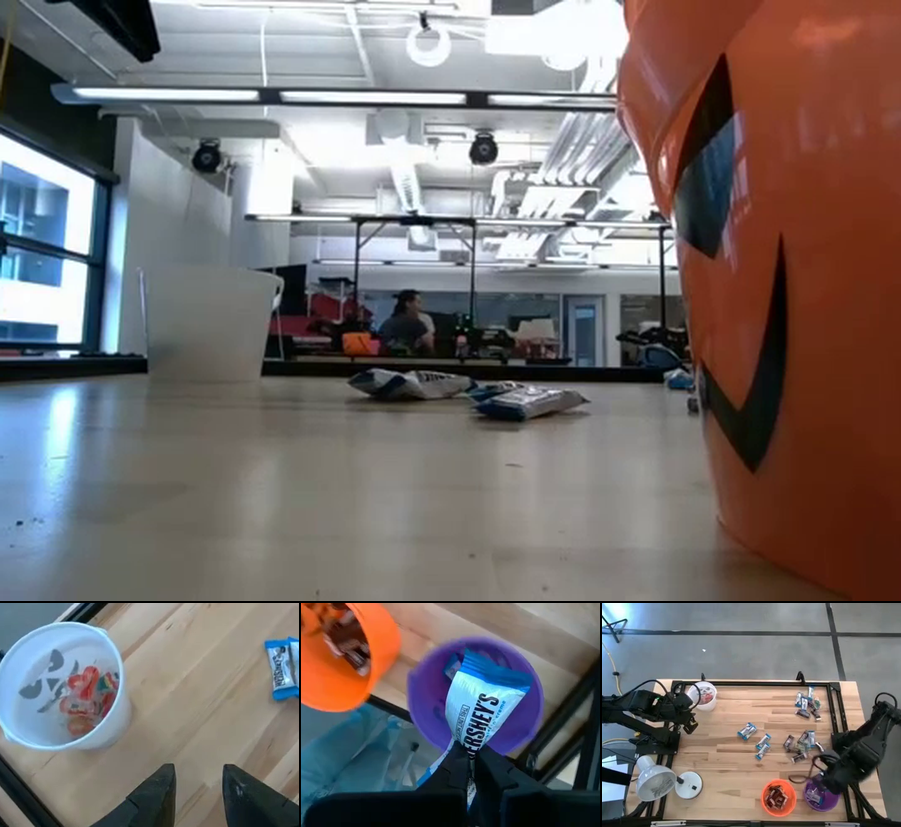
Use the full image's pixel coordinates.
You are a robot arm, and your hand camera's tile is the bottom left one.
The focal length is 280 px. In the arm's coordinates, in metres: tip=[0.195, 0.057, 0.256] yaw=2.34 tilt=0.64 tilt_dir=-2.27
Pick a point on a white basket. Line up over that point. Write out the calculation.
White basket: at (59, 685)
Going straight down, the gripper lands at: (200, 800)
Gap right in the image ≈ -0.193 m
Gap up in the image ≈ 0.155 m
Image right, in the arm's axes = (cos(yaw), sin(yaw)) = (cos(2.34), sin(2.34)) = (-0.696, 0.718)
Image up, in the arm's axes = (-sin(yaw), cos(yaw)) = (-0.718, -0.696)
Move = gap right × image right + gap up × image up = -0.193 × (-0.696, 0.718) + 0.155 × (-0.718, -0.696) = (0.023, -0.246) m
New position = tip + move = (0.195, 0.057) + (0.023, -0.246) = (0.218, -0.189) m
Length of the move = √(0.023² + (-0.246)²) = 0.247 m
Lined up to begin with (within 0.02 m)? 0.247 ≥ 0.02, so no
